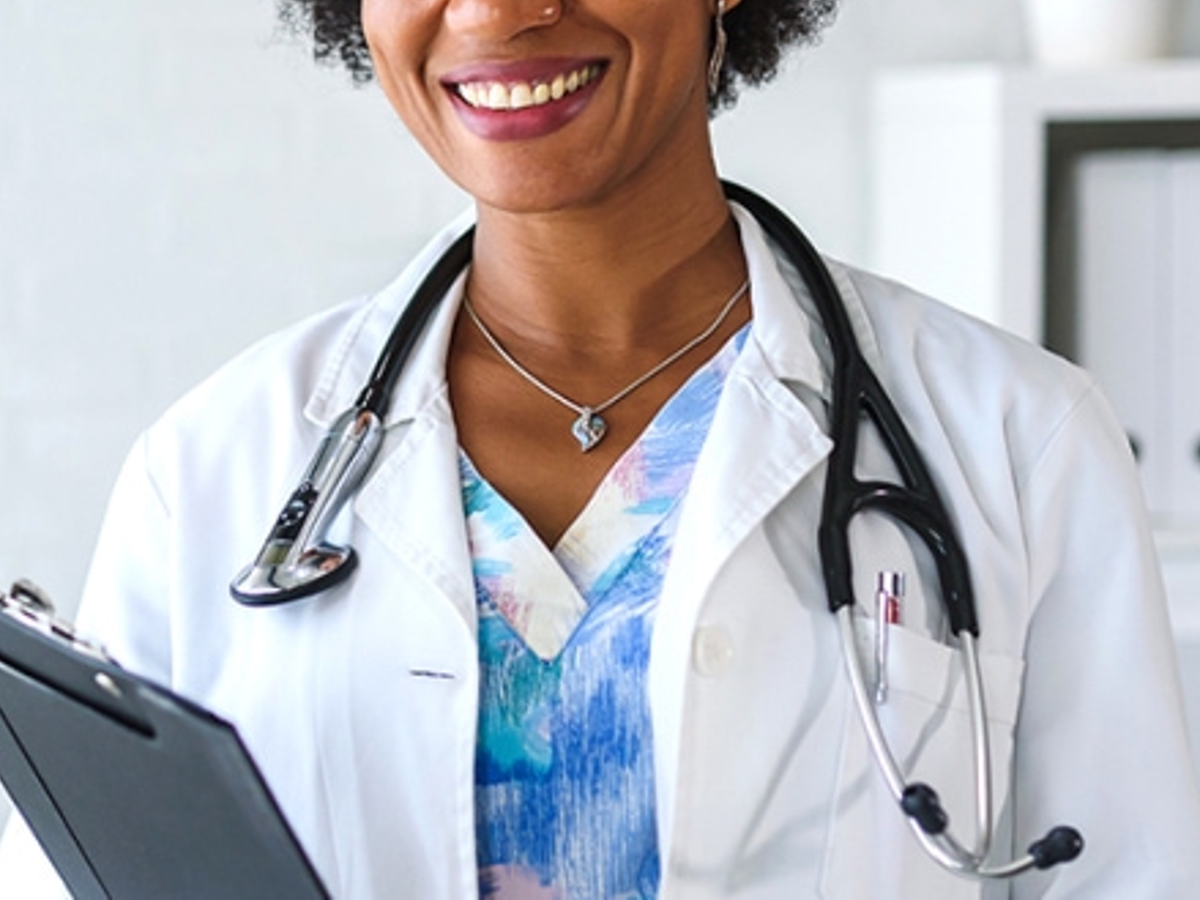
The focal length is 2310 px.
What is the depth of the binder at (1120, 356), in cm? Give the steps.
Edges: (1150, 154), (1155, 514)
True span ~ 34.0 cm
Span in pixels = sqrt((1155 - 1150)**2 + (514 - 154)**2) = 360 px
Distance = focal length * true span / span in pixels = 2310 * 34.0 / 360 = 218.2 cm
